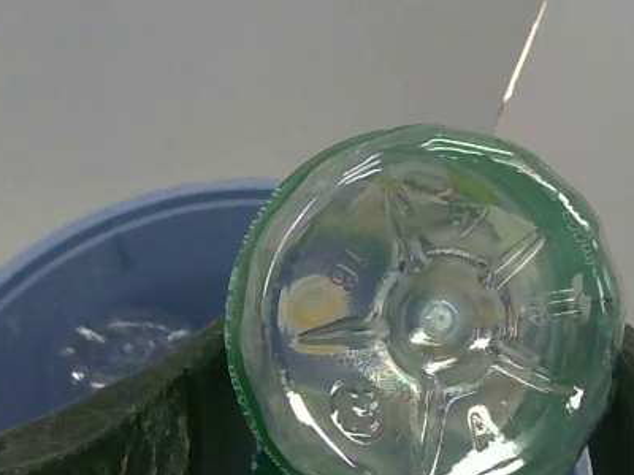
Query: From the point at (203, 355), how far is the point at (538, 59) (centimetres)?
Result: 51.5 cm
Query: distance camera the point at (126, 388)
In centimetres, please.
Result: 10.5 cm
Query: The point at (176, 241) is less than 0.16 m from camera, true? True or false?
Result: false
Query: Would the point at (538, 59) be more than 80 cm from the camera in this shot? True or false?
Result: false
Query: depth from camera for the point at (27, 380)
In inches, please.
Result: 12.0 in
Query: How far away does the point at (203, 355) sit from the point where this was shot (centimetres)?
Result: 11.6 cm
